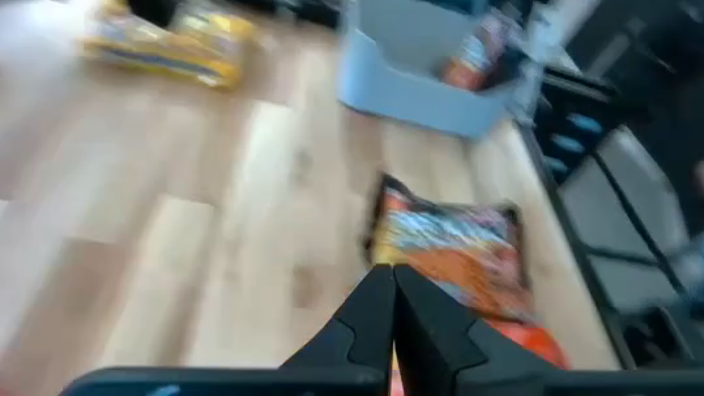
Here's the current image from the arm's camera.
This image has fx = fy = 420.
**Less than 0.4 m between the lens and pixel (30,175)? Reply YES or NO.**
YES

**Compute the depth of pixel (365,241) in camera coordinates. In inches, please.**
about 13.4 in

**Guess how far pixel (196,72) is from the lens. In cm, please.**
about 40.5 cm

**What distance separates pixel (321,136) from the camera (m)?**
about 0.421 m

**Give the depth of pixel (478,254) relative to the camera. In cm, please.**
about 31.7 cm

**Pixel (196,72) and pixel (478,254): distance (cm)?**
about 30.4 cm

